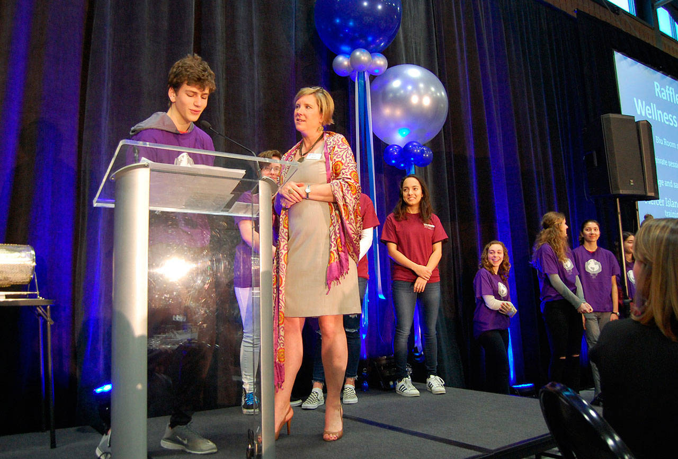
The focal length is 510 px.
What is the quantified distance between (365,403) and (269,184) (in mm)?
1802

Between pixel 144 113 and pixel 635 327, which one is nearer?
pixel 635 327

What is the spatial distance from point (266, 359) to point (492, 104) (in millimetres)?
4359

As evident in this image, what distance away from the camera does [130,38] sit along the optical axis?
3080mm

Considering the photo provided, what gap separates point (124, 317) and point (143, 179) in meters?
0.34

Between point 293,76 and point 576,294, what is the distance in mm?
2769

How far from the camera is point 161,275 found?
4.25 feet

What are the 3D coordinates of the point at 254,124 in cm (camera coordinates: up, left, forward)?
(71, 57, 349)

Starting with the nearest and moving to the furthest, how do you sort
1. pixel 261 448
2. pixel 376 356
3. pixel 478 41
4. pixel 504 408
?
pixel 261 448 → pixel 504 408 → pixel 376 356 → pixel 478 41

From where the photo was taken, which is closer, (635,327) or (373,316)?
(635,327)

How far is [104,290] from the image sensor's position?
2723 millimetres

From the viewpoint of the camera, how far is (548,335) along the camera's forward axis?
4188mm

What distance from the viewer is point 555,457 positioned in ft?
7.20

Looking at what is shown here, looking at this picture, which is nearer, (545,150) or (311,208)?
(311,208)

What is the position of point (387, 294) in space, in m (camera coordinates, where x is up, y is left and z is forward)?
(-0.52, -0.39, 4.06)

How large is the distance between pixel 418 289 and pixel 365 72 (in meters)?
1.58

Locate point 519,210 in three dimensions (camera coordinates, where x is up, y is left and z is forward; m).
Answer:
(0.19, -1.82, 5.18)

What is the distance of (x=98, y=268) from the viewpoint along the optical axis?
2.78m

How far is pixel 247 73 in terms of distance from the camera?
350cm

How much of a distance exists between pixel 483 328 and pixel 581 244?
4.46ft

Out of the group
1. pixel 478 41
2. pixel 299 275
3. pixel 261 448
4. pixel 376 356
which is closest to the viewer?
pixel 261 448

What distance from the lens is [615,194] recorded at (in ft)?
14.0

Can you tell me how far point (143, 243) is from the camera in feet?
4.21
